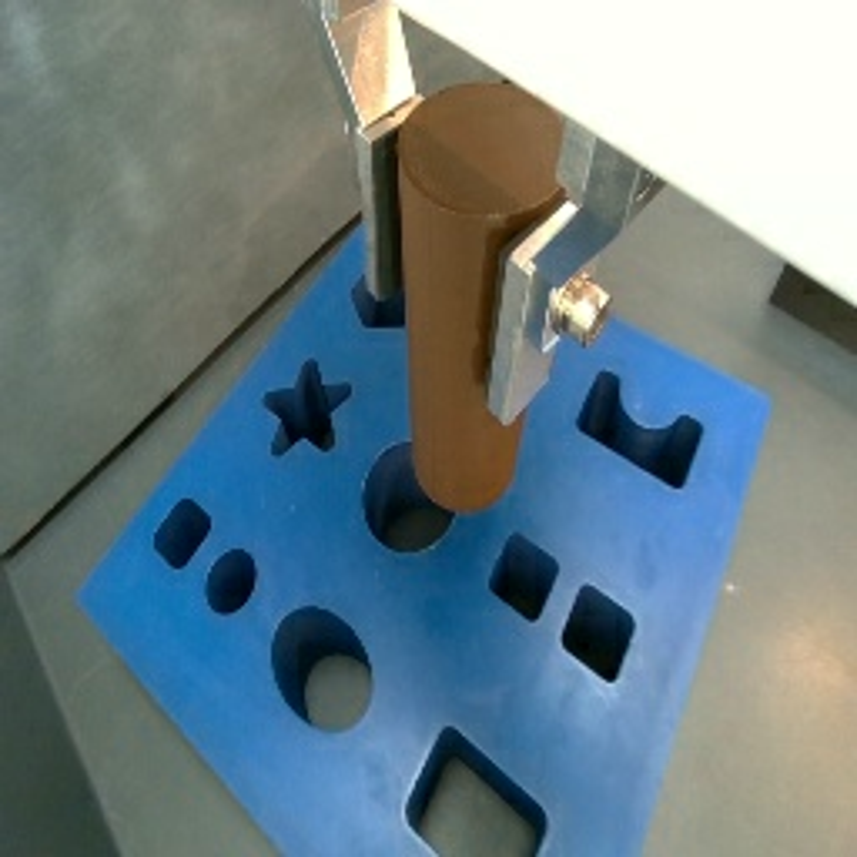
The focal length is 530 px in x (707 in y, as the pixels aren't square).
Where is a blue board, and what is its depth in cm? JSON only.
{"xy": [550, 641], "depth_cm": 20.3}
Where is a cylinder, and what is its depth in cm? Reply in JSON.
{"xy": [477, 162], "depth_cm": 12.8}
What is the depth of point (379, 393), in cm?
26.3
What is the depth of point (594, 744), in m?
0.186
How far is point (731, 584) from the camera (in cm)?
25.6
